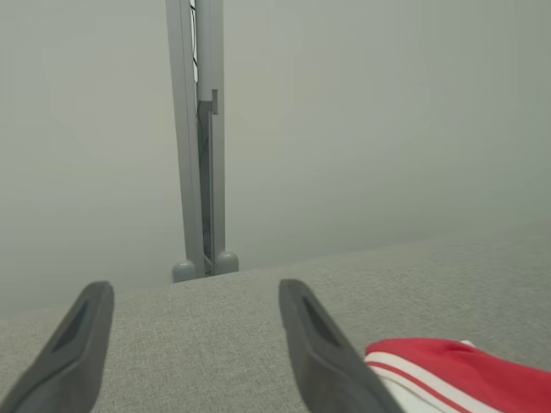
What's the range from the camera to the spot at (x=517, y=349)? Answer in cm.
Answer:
Looks like 29.7 centimeters.
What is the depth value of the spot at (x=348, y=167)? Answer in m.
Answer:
Roughly 0.730 meters.
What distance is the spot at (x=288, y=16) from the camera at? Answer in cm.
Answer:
The camera is 61.3 centimeters from the spot at (x=288, y=16).
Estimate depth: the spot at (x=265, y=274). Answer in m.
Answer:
Depth: 0.408 meters.
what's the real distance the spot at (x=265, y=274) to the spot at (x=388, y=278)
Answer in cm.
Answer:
Approximately 11.3 centimeters.
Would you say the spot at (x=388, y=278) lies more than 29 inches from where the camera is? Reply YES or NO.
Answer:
NO
